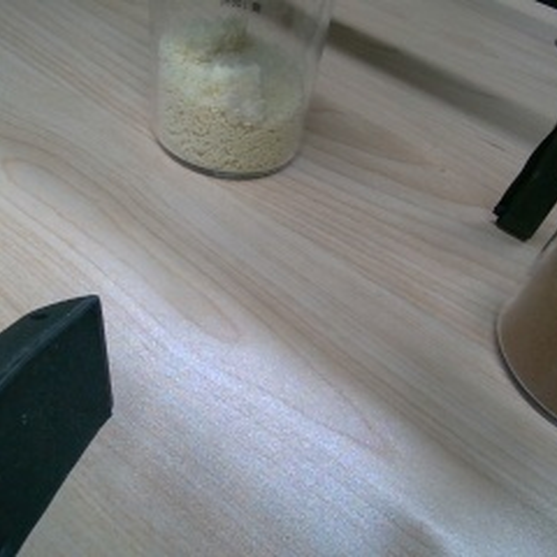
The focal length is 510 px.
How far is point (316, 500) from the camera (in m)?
0.11
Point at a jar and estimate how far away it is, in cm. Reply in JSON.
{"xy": [237, 45], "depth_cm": 15.3}
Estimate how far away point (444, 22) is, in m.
0.35
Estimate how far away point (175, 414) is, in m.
0.12
